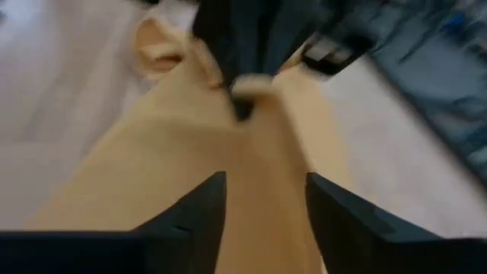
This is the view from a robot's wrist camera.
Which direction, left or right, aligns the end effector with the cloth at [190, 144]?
Left.
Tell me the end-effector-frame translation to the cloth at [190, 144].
Left 7.1 cm, down 4.8 cm, forward 16.1 cm.
